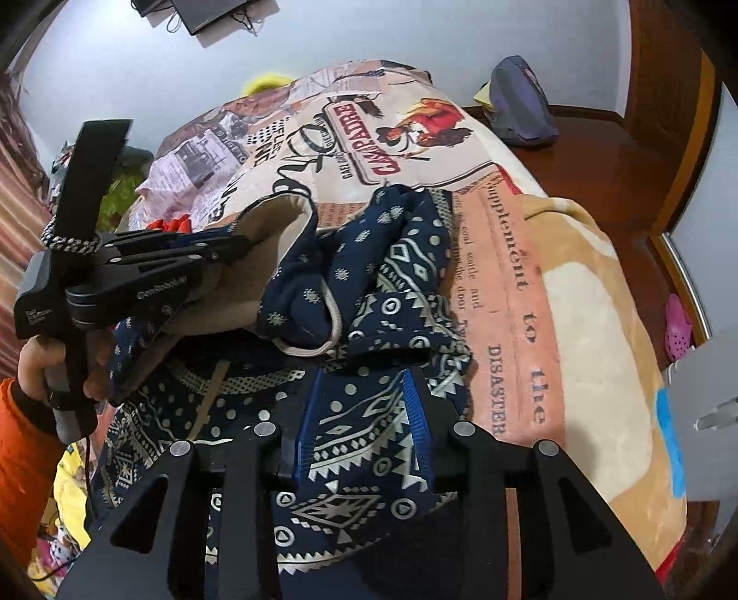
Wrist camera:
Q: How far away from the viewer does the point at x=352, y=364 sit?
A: ~200 mm.
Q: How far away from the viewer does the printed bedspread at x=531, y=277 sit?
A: ~196 mm.
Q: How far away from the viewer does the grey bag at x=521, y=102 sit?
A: ~872 mm.
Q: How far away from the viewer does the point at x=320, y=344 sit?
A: ~179 mm.
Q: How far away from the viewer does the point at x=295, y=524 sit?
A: ~113 mm.
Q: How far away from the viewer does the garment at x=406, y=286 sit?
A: ~187 mm.
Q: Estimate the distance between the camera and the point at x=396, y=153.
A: ~383 mm.
